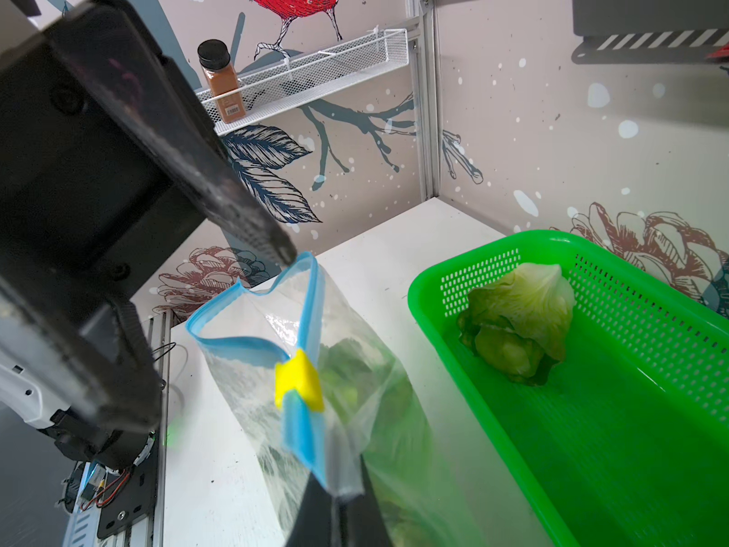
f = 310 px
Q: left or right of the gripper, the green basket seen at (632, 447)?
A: right
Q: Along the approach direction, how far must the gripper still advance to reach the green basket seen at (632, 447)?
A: 0.156 meters
